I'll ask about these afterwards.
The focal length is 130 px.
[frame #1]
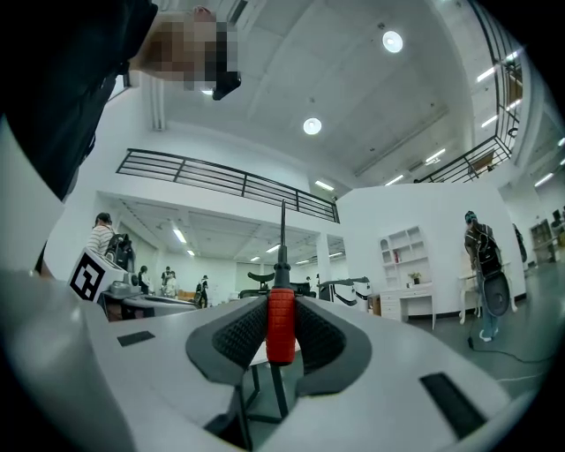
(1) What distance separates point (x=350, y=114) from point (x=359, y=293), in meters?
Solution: 5.37 m
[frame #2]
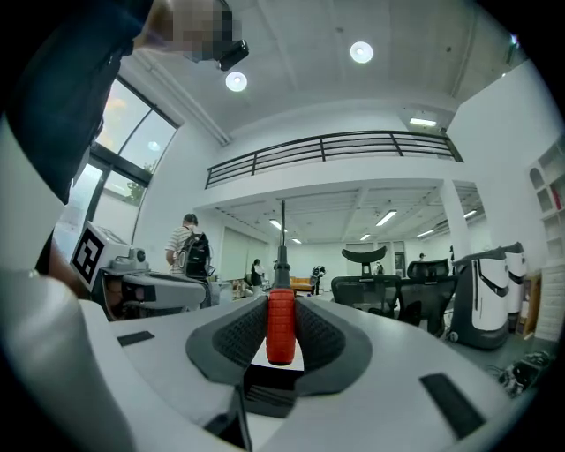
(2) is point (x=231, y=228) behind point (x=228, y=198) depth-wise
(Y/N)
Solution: Y
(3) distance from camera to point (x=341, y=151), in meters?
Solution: 2.23 m
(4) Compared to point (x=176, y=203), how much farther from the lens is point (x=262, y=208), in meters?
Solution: 1.02 m
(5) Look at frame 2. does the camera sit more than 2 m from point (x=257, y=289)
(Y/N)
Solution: Y
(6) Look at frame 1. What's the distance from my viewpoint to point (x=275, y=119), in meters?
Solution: 3.62 m
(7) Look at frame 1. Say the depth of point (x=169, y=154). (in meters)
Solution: 2.20 m
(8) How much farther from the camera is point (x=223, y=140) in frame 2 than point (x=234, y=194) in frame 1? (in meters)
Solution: 0.46 m
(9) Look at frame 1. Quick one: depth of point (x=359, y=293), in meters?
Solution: 2.48 m
